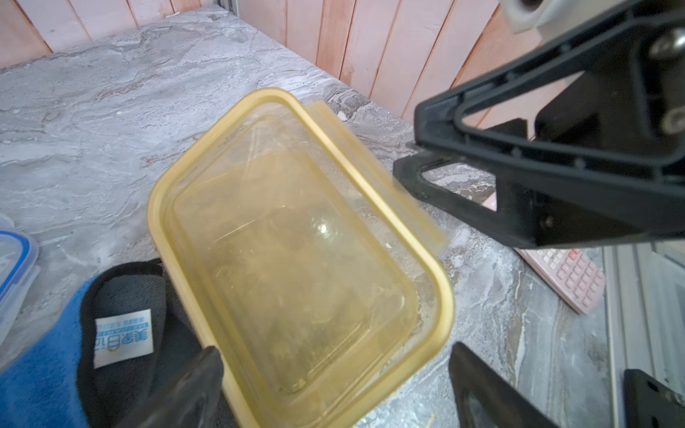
Prompt: To center the blue cloth located at <53, 404> on the gripper's axis, what sideways and vertical motion is required?
Response: 15.0 cm left; 5.1 cm down

Prompt: Give me the range from the camera to the blue cloth located at <53, 404>.
Response: 12.6 cm

Prompt: The pink calculator located at <569, 272> is to the right of the end effector, true? (Y/N)
Response: Y

